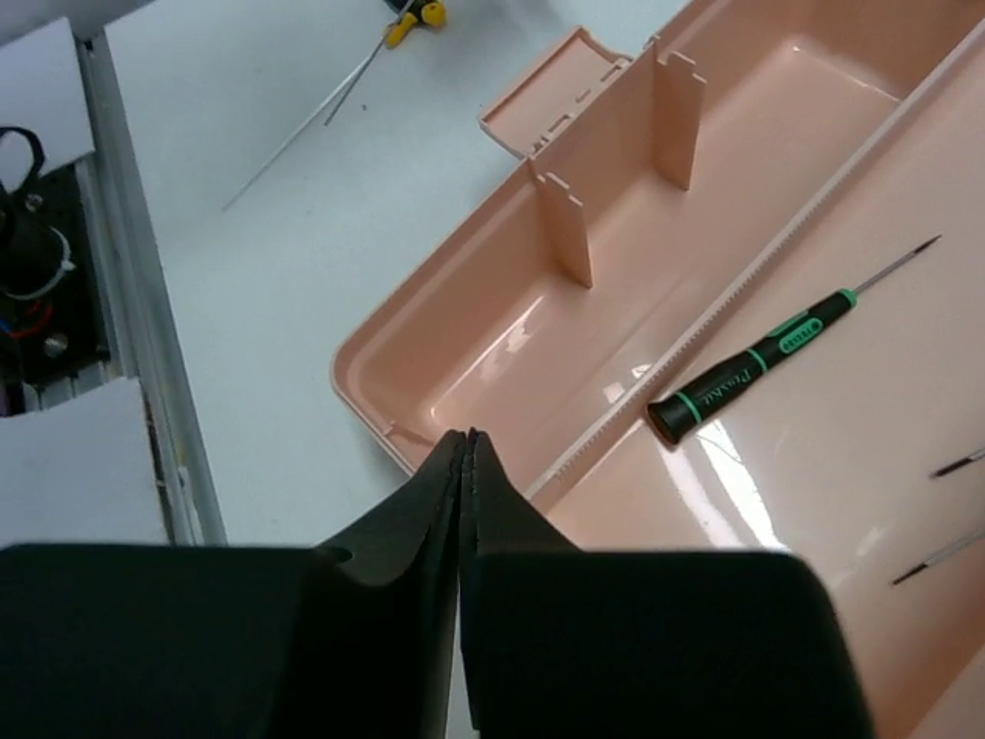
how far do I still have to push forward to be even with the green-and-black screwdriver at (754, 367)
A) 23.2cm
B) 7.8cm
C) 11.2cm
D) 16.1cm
B
